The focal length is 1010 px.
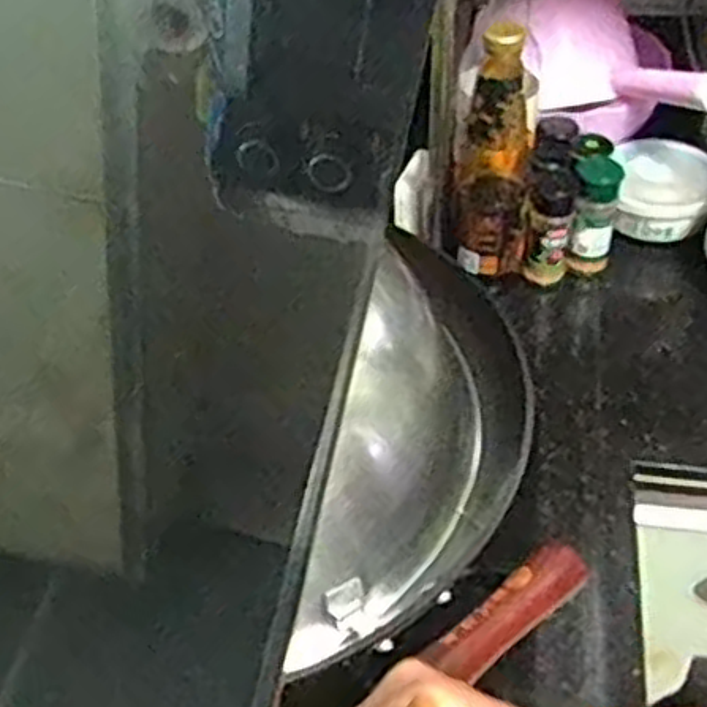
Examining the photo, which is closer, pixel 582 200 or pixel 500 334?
pixel 500 334

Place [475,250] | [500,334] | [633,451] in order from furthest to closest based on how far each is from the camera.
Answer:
[475,250] → [633,451] → [500,334]

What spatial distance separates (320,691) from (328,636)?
62 mm

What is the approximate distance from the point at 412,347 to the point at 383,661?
0.205m

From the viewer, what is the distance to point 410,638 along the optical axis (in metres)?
0.521

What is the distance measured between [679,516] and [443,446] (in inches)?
11.51

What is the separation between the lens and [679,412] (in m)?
0.854

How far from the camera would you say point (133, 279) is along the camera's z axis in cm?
110.6

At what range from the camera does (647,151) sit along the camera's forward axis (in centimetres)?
102.3

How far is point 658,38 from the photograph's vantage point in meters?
1.046

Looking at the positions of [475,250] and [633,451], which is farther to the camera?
[475,250]

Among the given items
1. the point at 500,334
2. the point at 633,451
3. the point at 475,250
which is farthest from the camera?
the point at 475,250

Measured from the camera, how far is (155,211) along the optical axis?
1.045 m

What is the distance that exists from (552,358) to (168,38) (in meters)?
0.438

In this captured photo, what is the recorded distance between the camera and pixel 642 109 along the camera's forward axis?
99.1 cm

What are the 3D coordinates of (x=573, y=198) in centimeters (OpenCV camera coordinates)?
(19.5, -13.9, 91.0)

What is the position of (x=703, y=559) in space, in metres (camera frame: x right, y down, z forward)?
(0.299, 0.176, 0.887)

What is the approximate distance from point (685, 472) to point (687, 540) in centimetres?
9.2

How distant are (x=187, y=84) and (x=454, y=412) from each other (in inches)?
18.19

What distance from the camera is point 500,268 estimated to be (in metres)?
0.939

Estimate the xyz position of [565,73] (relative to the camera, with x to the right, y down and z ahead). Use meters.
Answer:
(0.210, -0.280, 1.015)

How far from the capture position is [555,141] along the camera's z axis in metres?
0.932
